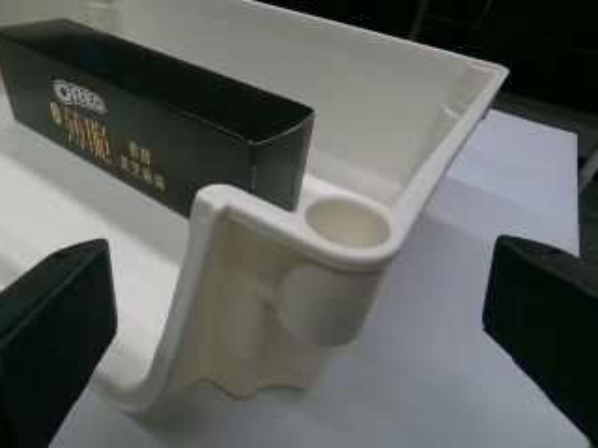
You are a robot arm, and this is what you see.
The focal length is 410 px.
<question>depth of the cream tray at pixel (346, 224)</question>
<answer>Measured from the camera, the cream tray at pixel (346, 224) is 0.083 m away.</answer>
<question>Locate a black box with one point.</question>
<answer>(150, 120)</answer>
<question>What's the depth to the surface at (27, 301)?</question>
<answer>From where the picture was taken, the surface at (27, 301) is about 0.060 m away.</answer>
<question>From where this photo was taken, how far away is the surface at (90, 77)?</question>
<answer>Measured from the camera, the surface at (90, 77) is 0.181 m away.</answer>
